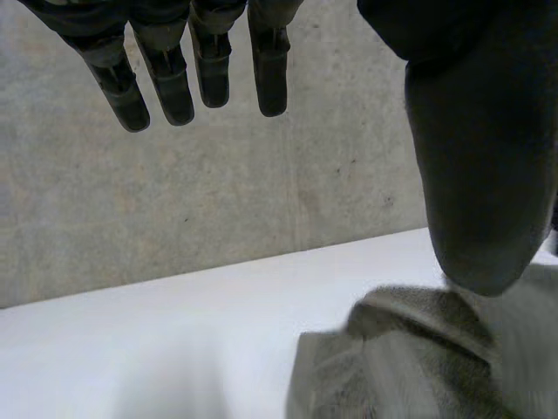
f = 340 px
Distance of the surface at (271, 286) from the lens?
Roughly 0.54 m

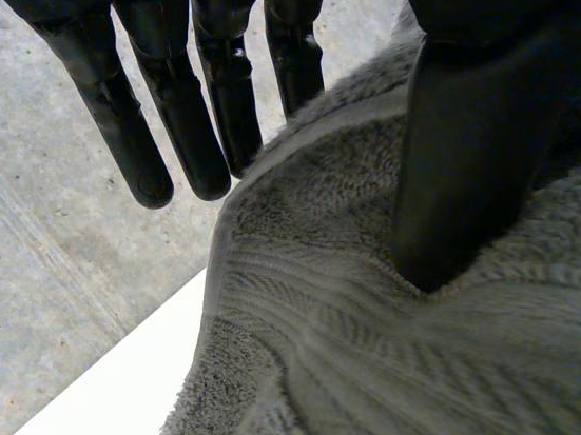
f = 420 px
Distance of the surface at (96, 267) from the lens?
Roughly 0.45 m

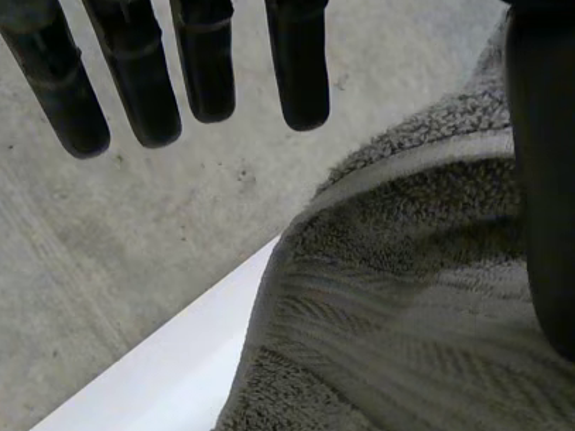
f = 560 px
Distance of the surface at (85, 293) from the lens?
Roughly 0.49 m

